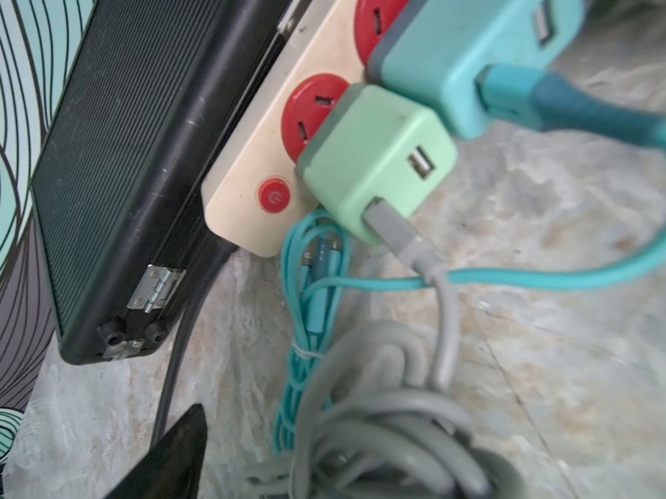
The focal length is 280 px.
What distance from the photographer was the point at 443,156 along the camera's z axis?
3.69 inches

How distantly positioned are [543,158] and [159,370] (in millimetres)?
260

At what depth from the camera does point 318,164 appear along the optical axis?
100 mm

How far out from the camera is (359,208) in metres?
0.093

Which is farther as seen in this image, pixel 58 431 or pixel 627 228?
pixel 58 431

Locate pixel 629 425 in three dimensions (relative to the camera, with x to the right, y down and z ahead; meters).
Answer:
(0.088, 0.049, 0.092)

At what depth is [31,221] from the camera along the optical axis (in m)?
0.288

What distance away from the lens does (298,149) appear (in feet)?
0.381

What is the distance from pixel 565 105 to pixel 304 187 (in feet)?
0.287

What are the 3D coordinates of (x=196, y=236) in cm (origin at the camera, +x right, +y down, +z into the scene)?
(-8.0, -0.7, 15.6)

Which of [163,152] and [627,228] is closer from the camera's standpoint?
[627,228]

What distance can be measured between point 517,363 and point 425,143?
0.080 m

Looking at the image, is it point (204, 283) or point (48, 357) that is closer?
point (204, 283)

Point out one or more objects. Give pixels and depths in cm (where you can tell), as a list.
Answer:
- black power cord (169,389)
- grey cable (390,225)
- end green charger (377,159): 8.9 cm
- blue charger (473,57): 8.1 cm
- teal cable (558,279)

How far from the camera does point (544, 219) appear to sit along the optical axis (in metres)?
0.109

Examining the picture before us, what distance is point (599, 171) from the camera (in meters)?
0.104

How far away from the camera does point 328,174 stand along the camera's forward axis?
97mm

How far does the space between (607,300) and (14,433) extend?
2.217 feet
